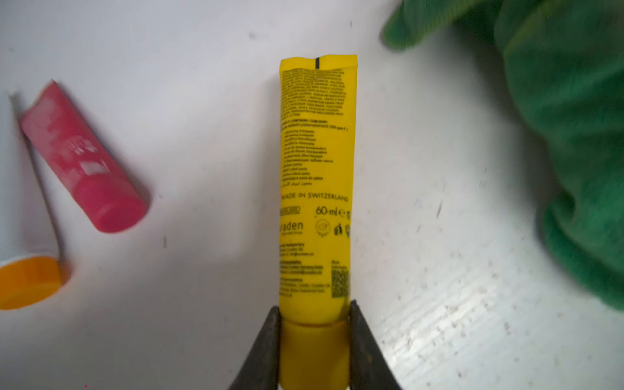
How far is the yellow plastic toothpaste tube at (317, 168) from me, looking through this camera?
A) 372 mm
B) 93 mm
C) 743 mm
D) 186 mm
B
Is it the case that the point at (547, 223) is closer to the camera than the point at (551, 89)?
A) No
B) Yes
A
What is the distance between the camera and the point at (385, 177)?
A) 73 mm
B) 274 mm
C) 529 mm
D) 142 mm
D
I'm trying to tell which is farther from the camera, the point at (62, 13) or the point at (219, 268).
A) the point at (219, 268)
B) the point at (62, 13)
B
What's the spatial distance between the yellow plastic toothpaste tube at (317, 168) and the point at (219, 268)?
A) 101 mm
B) 61 mm
C) 167 mm
A
distance camera the point at (111, 25)
A) 563 mm
B) 955 mm
C) 196 mm
D) 332 mm
C
